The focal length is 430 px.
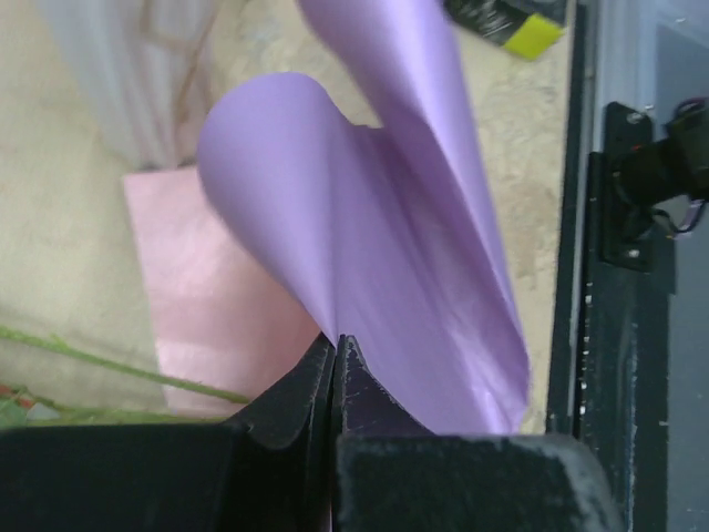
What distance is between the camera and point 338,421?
7.7cm

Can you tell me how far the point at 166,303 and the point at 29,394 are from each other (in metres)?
0.103

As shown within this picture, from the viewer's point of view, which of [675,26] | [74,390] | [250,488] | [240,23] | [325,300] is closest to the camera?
[250,488]

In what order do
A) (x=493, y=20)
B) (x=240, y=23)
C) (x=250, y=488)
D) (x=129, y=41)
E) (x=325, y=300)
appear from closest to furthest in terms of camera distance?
(x=250, y=488)
(x=325, y=300)
(x=129, y=41)
(x=240, y=23)
(x=493, y=20)

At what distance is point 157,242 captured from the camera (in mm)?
330

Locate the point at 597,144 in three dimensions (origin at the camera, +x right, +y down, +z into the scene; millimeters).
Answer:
(274, -145, 498)

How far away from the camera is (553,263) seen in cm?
45.0

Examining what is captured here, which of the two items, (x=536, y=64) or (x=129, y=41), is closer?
(x=129, y=41)

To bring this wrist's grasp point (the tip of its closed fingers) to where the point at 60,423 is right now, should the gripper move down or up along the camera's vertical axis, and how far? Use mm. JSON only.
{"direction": "down", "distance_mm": 78}

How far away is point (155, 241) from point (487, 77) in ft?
1.229

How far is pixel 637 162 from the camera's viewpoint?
0.454m

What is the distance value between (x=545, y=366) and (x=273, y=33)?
16.09 inches

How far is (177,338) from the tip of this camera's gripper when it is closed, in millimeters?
220

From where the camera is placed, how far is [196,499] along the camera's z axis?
1.20 inches

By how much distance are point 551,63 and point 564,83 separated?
28 mm

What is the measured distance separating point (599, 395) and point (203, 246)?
40.7 cm

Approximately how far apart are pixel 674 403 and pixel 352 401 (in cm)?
51.8

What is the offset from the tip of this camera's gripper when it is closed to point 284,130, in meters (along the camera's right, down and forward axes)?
(-0.020, -0.075, 0.008)

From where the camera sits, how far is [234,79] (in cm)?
37.3

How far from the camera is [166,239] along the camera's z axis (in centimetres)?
33.2

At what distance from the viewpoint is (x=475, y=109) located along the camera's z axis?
0.452 m

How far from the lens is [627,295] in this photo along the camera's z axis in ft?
1.533

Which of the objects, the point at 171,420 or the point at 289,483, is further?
the point at 171,420

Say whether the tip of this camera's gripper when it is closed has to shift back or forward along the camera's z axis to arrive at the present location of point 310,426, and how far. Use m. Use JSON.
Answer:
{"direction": "back", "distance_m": 0.075}

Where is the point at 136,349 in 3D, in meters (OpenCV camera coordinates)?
(-0.164, 0.058, 0.313)

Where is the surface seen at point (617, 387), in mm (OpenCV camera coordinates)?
(265, 122, 443)
